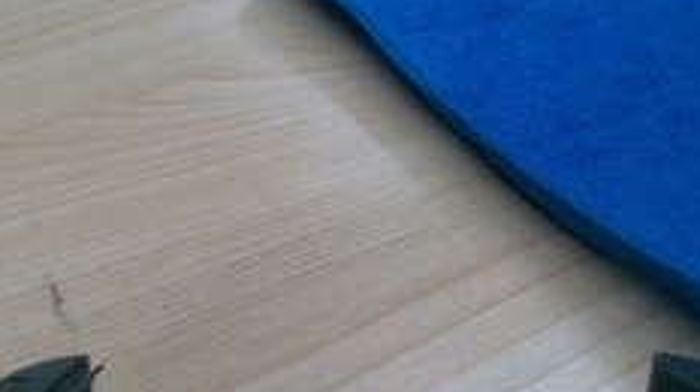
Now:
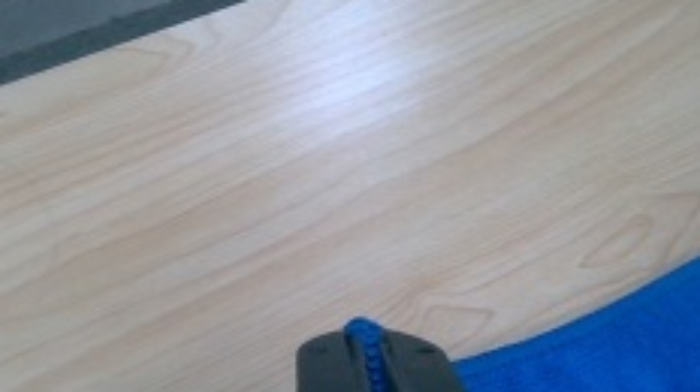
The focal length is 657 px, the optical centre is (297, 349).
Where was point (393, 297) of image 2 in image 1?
out of view
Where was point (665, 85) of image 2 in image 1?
out of view
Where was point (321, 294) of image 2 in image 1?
out of view
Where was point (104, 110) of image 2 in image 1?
out of view
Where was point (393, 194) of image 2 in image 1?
out of view
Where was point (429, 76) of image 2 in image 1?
out of view
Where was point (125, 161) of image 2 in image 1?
out of view
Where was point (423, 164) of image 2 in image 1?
out of view
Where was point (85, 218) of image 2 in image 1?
out of view
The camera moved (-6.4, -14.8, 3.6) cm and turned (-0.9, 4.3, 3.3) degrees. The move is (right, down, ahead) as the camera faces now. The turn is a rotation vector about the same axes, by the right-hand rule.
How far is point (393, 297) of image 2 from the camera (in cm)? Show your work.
Same point in image 1: out of view, so can't triangulate
Estimated depth ≈ 20.9 cm
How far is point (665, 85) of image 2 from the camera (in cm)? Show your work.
Same point in image 1: out of view, so can't triangulate
Estimated depth ≈ 26.5 cm
